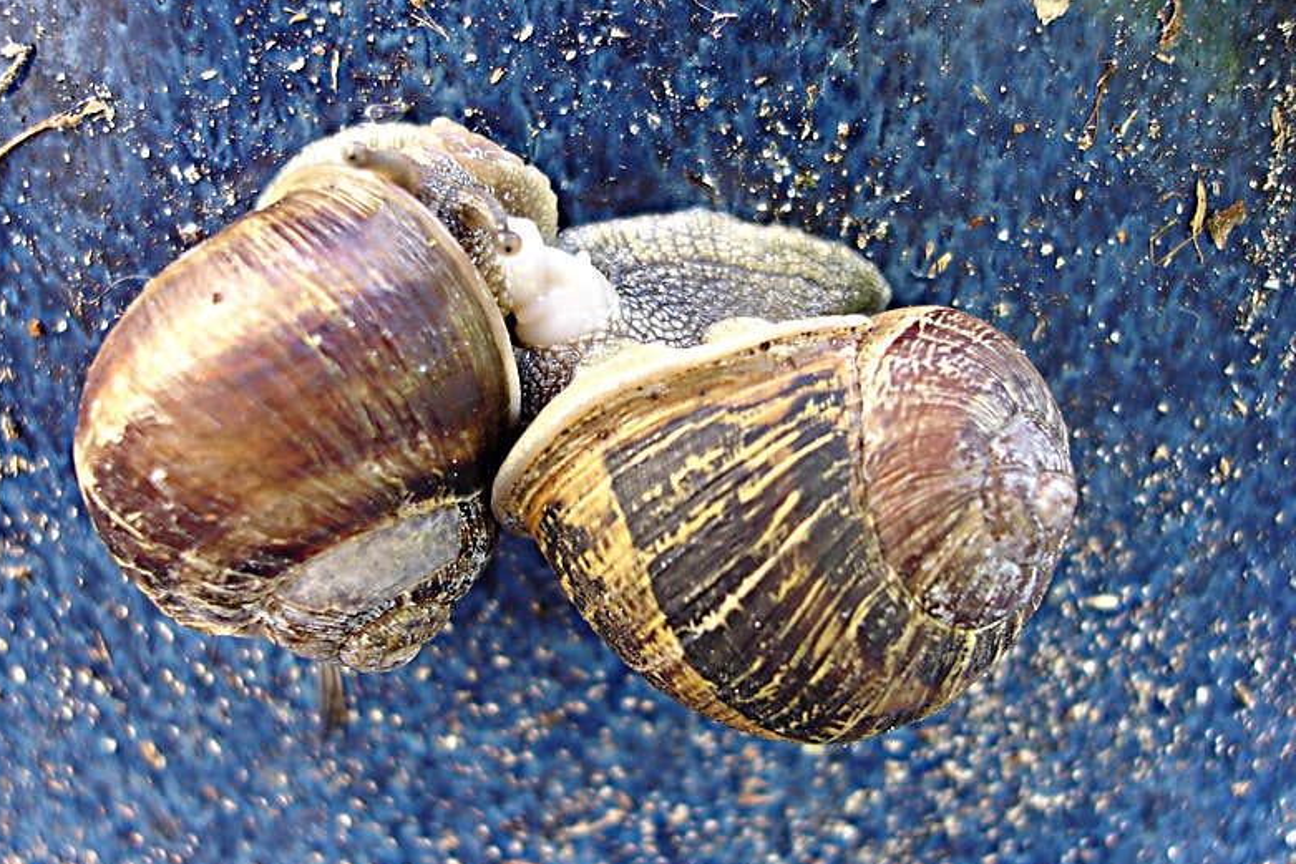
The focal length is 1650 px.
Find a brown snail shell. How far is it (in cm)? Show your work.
Location: (802, 516)
Endpoints: (503, 521), (1071, 506)
Size in the image = sqrt((1071 - 503)^2 + (521 - 506)^2) = 568 px
True size: about 3.0 cm
Distance from the camera = focal length * true size / size in the image = 1650 * 3.0 / 568 = 8.7 cm
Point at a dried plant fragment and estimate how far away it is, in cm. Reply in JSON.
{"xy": [43, 126], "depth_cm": 10.8}
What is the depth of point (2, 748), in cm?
12.1
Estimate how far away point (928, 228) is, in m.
0.107
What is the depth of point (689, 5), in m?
0.104
